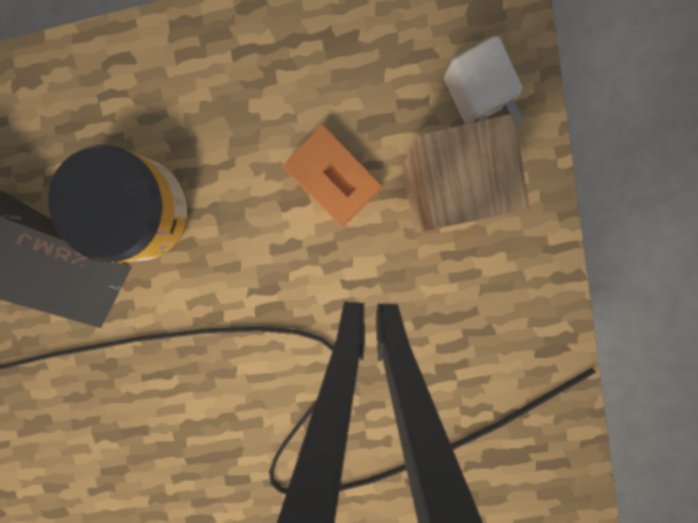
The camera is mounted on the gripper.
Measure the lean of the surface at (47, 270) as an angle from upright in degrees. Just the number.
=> 68
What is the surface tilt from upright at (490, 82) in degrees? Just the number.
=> 90
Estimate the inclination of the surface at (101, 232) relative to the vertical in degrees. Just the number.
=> 90
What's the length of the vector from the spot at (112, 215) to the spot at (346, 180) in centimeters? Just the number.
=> 17.1
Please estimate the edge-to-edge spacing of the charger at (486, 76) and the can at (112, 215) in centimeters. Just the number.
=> 22.4
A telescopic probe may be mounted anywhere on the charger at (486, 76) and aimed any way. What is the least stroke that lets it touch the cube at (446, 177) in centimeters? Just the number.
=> 0.6
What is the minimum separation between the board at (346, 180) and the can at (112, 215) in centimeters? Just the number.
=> 8.6
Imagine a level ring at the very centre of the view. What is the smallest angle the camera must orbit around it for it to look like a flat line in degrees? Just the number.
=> 85
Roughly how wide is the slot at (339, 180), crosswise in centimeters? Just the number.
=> 1.0
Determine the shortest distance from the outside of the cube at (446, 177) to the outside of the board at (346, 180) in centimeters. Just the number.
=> 2.0
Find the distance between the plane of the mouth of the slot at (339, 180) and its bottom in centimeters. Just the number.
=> 0.7
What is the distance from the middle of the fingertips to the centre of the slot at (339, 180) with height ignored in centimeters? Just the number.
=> 8.8
